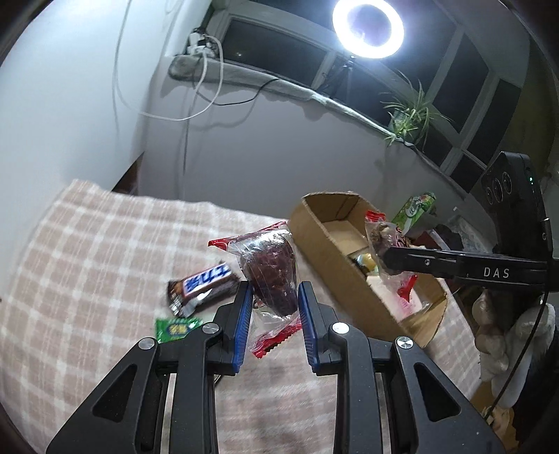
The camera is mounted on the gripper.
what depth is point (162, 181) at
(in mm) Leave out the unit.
664

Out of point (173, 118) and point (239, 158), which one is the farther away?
point (239, 158)

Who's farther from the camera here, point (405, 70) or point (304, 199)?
point (405, 70)

